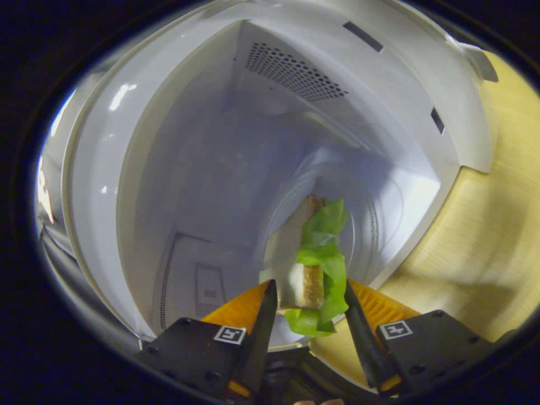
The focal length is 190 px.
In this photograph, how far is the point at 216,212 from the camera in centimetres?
32.8

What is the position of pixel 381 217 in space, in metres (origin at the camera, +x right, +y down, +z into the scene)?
(0.109, 0.017, 0.153)

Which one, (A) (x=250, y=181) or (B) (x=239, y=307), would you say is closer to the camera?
(B) (x=239, y=307)

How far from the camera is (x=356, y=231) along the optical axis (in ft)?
0.569

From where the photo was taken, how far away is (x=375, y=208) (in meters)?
0.162

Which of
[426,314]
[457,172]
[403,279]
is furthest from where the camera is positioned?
[403,279]

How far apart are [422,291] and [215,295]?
266mm

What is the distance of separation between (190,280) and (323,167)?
0.287m

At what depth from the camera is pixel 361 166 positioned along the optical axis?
194 mm

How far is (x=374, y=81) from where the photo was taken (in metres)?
0.056

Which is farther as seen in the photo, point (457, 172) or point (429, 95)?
point (457, 172)

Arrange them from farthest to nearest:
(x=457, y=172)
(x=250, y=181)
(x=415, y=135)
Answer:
(x=250, y=181) > (x=457, y=172) > (x=415, y=135)

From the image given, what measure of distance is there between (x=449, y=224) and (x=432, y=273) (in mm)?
61

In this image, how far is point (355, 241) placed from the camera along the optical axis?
170 millimetres

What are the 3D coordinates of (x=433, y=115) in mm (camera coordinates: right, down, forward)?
(102, -68, 68)

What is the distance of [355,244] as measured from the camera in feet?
0.555

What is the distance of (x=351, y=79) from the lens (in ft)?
0.189

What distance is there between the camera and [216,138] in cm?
27.5

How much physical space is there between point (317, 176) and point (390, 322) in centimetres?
24.1

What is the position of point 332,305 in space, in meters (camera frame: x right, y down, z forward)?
(0.036, 0.074, 0.091)

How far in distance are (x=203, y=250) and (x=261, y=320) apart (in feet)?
0.851

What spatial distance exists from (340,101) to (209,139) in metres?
0.236
